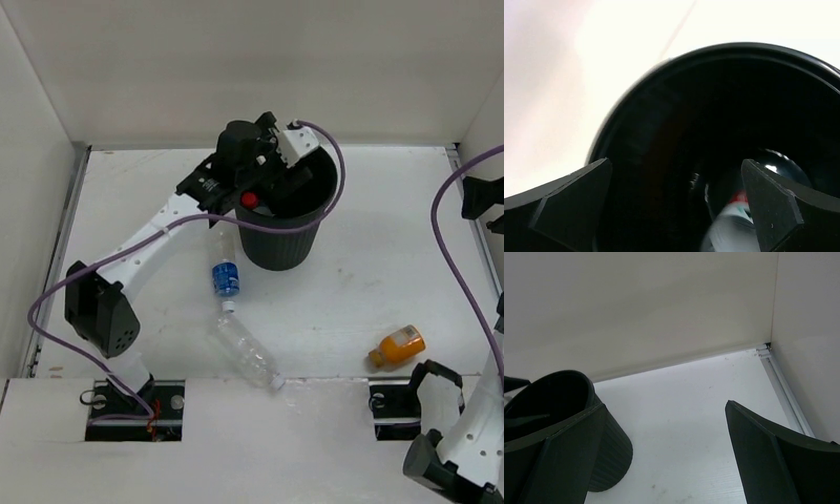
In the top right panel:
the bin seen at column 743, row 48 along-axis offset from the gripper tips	8.4 centimetres
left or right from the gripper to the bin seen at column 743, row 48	Right
